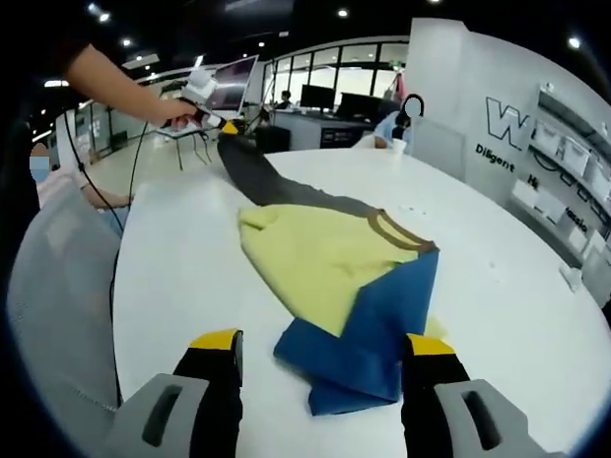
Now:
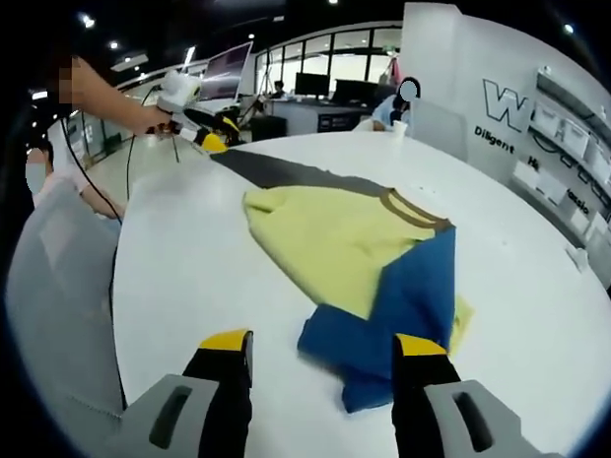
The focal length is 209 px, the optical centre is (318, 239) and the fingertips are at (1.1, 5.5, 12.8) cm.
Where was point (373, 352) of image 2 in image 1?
[342, 363]
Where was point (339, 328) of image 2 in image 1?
[313, 341]
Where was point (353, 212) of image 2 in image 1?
[339, 232]
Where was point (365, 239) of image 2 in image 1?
[347, 259]
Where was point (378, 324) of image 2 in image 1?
[349, 341]
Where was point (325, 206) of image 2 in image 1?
[314, 226]
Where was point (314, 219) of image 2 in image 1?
[302, 238]
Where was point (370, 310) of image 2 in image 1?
[342, 328]
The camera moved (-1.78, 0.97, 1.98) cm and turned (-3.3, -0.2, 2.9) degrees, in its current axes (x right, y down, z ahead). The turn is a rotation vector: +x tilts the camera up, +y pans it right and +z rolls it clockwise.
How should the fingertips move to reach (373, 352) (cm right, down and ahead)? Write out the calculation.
Same point in image 1: (342, 363)
Lens distortion: too large to triangulate
Depth by eye ≈ 13.7 cm
Right of the camera ≈ 4.2 cm
Down from the camera ≈ 8.5 cm
From the fingertips = (right, down, depth) − fingertips = (4.2, 8.5, 13.7) − (1.1, 5.5, 12.8) = (3.1, 3.0, 0.9) cm
Is that point where the fingertips would close? no
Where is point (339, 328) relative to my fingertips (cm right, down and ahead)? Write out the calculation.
Same point in image 1: (313, 341)
Lens distortion: too large to triangulate
Depth by eye ≈ 15.2 cm
Right of the camera ≈ 1.7 cm
Down from the camera ≈ 6.9 cm
From the fingertips = (right, down, depth) − fingertips = (1.7, 6.9, 15.2) − (1.1, 5.5, 12.8) = (0.6, 1.4, 2.4) cm
Is that point where the fingertips would close? no
